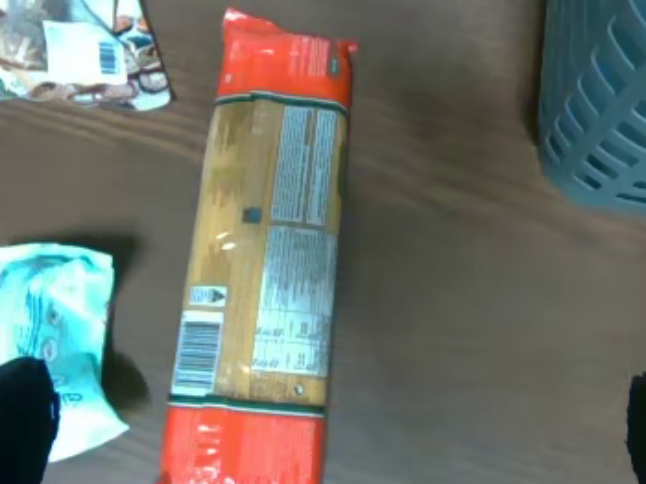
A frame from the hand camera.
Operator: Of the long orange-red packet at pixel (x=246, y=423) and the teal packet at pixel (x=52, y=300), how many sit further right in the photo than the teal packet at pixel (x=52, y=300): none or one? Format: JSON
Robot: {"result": "one"}
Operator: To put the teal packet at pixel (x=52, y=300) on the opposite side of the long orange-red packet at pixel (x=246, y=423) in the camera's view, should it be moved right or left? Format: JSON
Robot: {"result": "right"}
